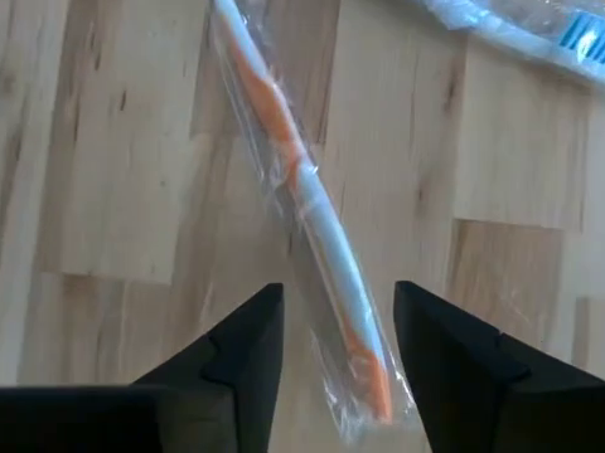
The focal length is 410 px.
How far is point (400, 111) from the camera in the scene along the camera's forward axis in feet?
0.437

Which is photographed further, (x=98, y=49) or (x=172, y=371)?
(x=98, y=49)

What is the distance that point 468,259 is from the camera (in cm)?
13.2

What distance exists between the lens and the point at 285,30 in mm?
133

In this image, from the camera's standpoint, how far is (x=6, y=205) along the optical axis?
0.128 meters

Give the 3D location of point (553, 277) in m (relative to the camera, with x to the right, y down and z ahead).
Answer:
(0.083, 0.017, 0.132)

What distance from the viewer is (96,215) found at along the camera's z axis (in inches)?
5.05

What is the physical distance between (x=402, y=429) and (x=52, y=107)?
0.152 meters

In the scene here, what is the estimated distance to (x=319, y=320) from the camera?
129 millimetres

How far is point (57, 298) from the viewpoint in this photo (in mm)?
127

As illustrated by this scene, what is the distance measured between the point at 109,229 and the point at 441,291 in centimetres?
10.8

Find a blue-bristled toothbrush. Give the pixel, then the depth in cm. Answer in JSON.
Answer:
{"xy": [551, 37], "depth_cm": 12.9}

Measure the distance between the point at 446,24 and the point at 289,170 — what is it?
0.234ft

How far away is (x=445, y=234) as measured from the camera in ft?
0.432

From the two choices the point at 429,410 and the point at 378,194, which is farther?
the point at 378,194

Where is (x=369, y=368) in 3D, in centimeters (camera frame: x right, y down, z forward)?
(2.1, 4.5, 12.9)

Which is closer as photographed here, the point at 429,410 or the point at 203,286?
the point at 429,410

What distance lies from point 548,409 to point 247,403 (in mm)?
42
